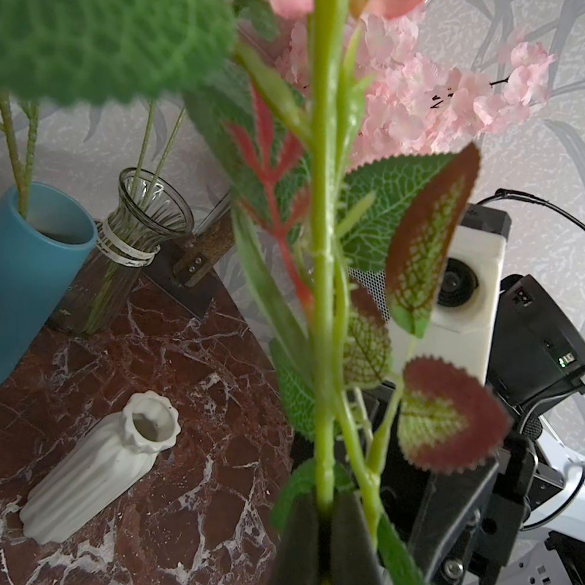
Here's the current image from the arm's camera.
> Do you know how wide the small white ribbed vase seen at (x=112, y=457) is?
2.2 in.
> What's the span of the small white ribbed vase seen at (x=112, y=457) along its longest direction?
7.2 in.
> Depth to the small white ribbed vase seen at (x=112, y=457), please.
12.9 in.
